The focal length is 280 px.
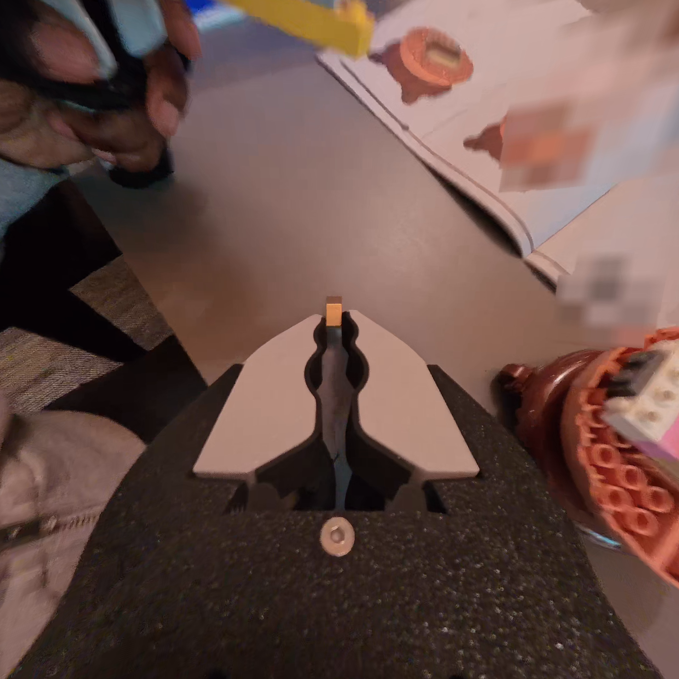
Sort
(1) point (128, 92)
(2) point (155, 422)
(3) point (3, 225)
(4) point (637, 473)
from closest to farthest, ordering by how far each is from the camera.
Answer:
1. (4) point (637, 473)
2. (1) point (128, 92)
3. (3) point (3, 225)
4. (2) point (155, 422)

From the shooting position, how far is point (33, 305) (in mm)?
217

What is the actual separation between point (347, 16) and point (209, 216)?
5.15 inches

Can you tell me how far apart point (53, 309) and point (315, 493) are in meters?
0.29

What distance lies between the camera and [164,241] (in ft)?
0.55

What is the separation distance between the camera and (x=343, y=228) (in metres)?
0.17

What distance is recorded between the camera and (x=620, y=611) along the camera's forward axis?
12.0 cm

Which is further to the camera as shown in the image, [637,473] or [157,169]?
[157,169]

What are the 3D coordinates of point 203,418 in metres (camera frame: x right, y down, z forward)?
(-0.036, 0.021, 0.075)

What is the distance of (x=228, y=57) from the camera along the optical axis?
0.661ft

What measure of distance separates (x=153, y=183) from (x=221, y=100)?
0.08m

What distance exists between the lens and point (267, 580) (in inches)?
1.74

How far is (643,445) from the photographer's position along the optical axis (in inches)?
3.20

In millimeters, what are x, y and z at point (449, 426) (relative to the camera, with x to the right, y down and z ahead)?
(28, 22, 74)

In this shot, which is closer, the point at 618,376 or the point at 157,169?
the point at 618,376

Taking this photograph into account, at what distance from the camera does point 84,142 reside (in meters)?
0.13

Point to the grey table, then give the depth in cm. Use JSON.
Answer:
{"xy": [294, 205], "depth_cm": 17.2}

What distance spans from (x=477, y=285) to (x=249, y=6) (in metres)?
0.14
